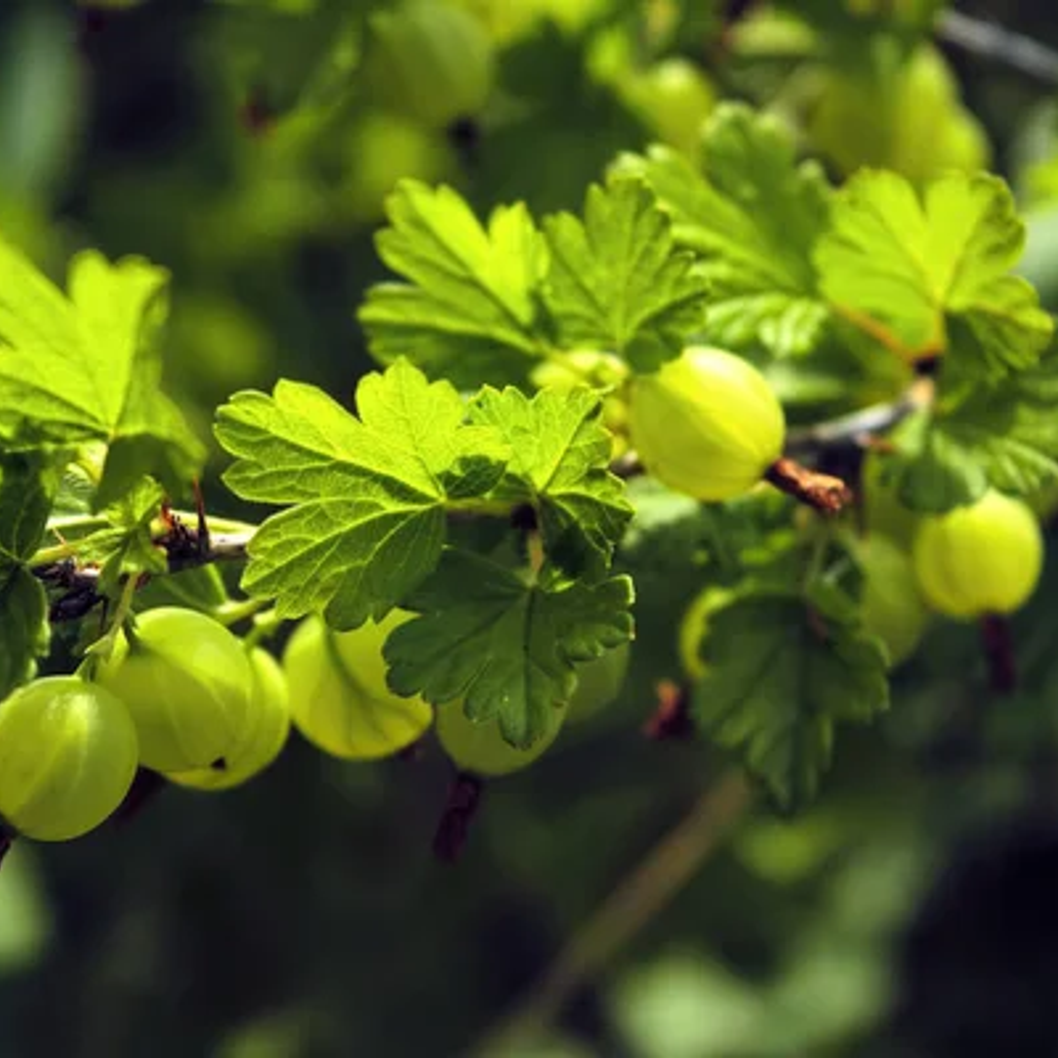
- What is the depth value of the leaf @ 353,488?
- About 25.1 cm
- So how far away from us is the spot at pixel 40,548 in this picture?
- About 25.7 cm
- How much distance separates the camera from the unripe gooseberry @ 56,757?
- About 24.0 cm
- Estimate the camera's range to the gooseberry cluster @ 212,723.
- About 24.8 cm
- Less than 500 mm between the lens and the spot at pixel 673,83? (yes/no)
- Yes
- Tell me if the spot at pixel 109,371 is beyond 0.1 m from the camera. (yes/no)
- Yes
